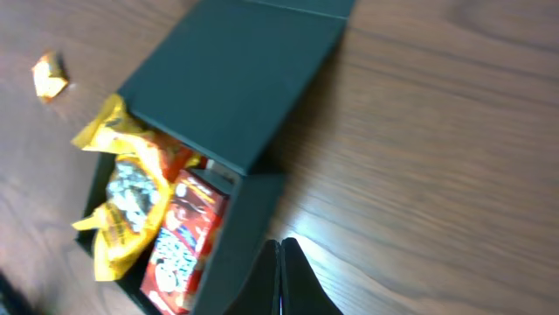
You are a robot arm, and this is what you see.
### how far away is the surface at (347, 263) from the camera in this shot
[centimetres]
27.1

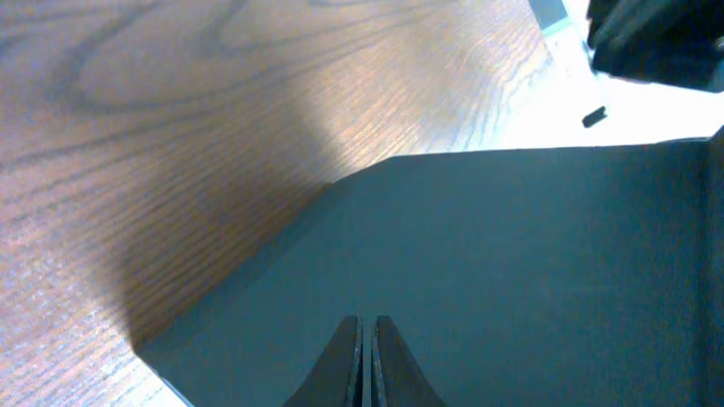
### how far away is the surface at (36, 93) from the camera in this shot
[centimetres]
21.9

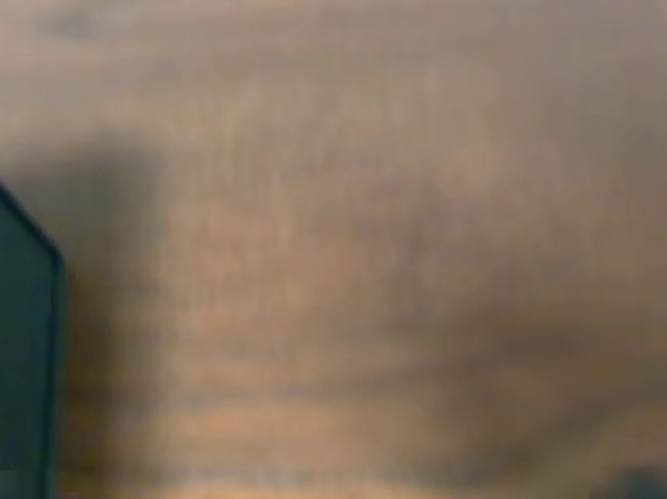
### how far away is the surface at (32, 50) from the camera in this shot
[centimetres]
34.7

